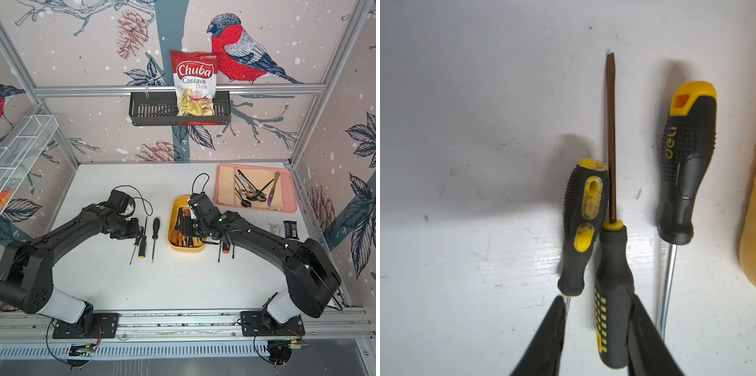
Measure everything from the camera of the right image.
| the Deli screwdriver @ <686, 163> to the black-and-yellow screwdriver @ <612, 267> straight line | 75 mm |
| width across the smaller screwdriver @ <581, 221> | 22 mm |
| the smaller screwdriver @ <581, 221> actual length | 83 mm |
